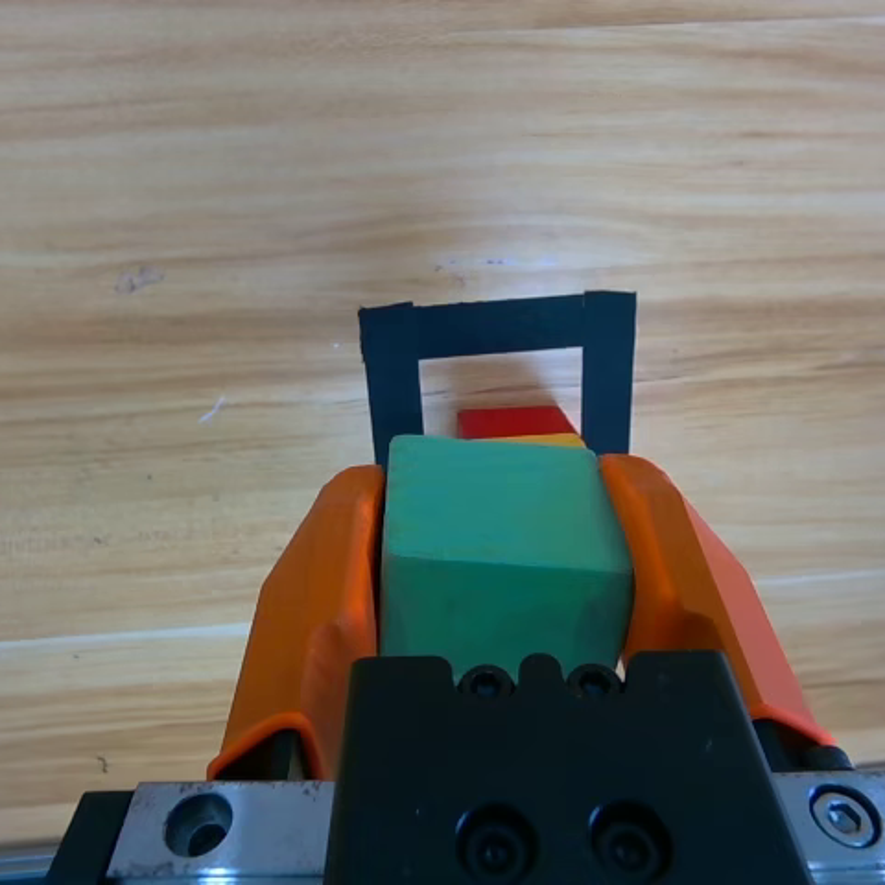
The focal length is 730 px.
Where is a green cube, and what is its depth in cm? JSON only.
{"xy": [507, 566], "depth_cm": 11.0}
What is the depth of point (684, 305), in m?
0.272
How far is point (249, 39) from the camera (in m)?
0.231
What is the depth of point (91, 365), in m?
0.266
